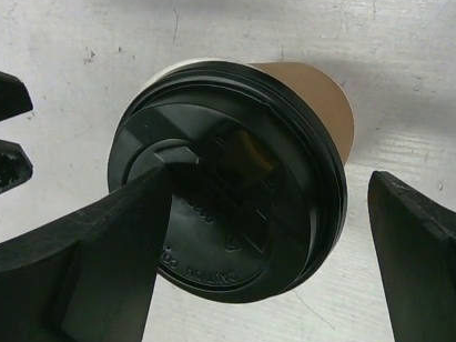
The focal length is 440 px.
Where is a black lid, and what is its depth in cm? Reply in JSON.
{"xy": [250, 157], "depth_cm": 13.1}
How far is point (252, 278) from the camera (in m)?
0.144
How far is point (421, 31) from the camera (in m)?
0.205
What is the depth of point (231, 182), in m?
0.136
